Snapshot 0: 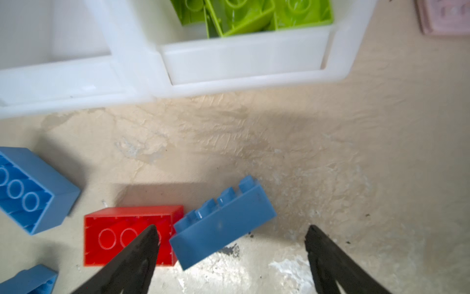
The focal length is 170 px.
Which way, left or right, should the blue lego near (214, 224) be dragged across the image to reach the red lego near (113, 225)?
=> Left.
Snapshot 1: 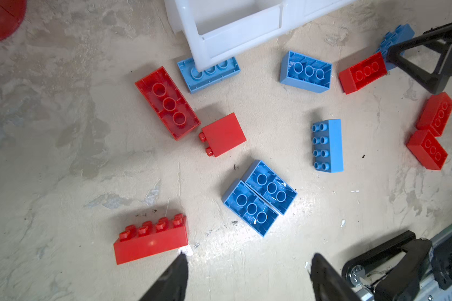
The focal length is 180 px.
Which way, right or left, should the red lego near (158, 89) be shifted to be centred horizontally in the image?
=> Right.
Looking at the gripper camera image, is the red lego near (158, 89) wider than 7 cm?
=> No.
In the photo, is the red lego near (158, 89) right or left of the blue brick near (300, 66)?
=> Left.
